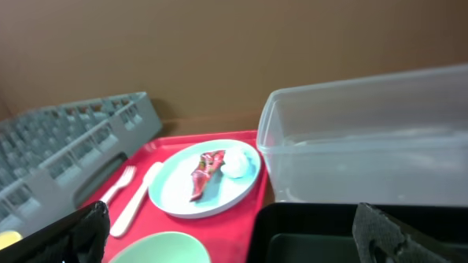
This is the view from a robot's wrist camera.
<question>Vertically, in the gripper's view, how far is the red tray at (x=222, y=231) from the jaws' center line (centimetres)? Leave out the unit. Positive means down.</question>
<answer>19.0</answer>
<question>How much does the wrist need to advance for the fingertips to be even with the red tray (centimetres)? Leave out the unit.</question>
<answer>16.3</answer>
<question>I need to line up with the red tray. How far sideways (centimetres)? Leave out the unit. Positive means right.</question>
<answer>-1.2</answer>
